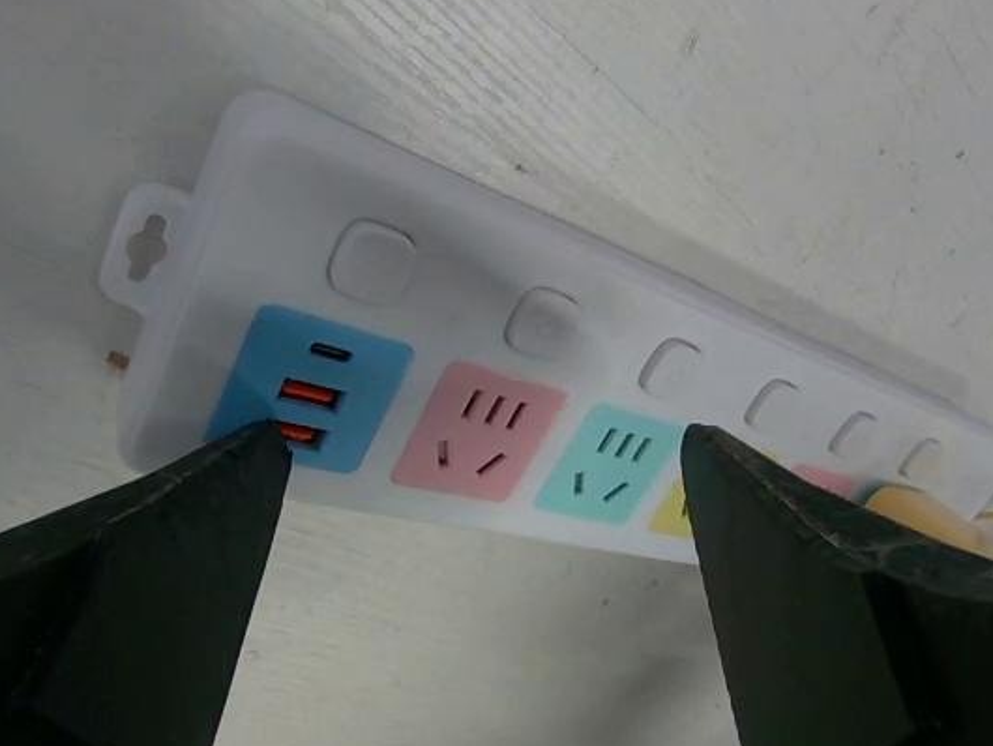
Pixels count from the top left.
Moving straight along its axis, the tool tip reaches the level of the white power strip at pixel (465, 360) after 1.9 cm.
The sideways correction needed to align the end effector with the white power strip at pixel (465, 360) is 0.4 cm to the left.
